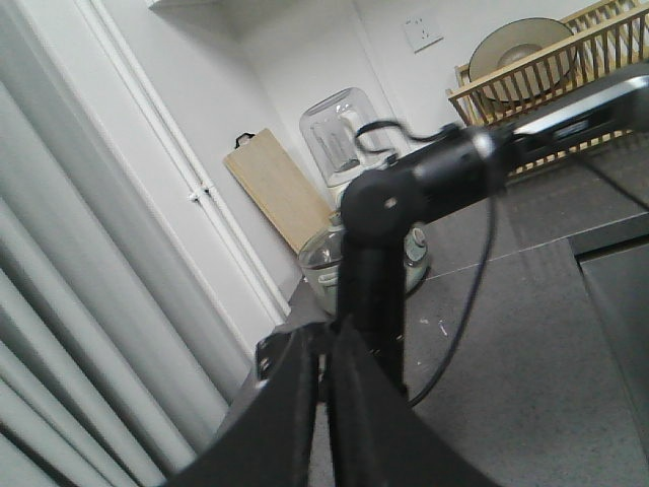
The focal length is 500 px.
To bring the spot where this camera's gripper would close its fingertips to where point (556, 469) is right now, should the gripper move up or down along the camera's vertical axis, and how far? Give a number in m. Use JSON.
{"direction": "down", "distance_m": 0.214}

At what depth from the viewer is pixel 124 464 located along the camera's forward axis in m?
0.727

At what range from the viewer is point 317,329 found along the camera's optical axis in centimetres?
45.9

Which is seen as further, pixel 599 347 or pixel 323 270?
pixel 323 270

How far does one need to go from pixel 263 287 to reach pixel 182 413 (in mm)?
329

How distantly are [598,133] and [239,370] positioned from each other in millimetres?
794

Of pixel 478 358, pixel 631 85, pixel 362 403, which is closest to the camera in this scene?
pixel 362 403

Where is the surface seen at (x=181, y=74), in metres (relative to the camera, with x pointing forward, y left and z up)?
(1.138, 0.326, 0.337)

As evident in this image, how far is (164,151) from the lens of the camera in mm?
996

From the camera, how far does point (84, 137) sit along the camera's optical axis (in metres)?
0.839

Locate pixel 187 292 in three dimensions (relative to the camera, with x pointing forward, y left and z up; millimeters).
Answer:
(928, 256, -128)

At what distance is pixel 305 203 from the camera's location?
4.390 ft

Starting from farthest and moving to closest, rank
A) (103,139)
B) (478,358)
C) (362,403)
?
(103,139) → (478,358) → (362,403)

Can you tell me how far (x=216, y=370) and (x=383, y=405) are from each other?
0.907 metres

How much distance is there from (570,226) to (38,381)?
0.852 meters

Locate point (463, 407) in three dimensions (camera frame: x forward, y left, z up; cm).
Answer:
(63.7, -17.5, -23.2)

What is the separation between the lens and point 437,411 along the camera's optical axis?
2.135ft

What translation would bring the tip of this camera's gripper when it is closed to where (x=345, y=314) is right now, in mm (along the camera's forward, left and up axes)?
(274, -16, -38)

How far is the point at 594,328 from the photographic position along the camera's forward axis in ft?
2.121

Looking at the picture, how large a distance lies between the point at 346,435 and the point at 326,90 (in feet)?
4.782

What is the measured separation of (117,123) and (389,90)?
77.8cm

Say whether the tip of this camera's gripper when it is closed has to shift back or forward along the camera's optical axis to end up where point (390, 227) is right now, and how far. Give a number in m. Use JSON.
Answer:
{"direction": "forward", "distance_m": 0.249}

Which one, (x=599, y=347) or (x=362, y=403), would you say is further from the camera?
(x=599, y=347)

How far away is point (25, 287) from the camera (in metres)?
0.691

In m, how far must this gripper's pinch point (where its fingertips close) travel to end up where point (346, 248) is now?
0.275

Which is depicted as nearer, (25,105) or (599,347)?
(599,347)

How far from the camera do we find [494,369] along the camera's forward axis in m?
0.668
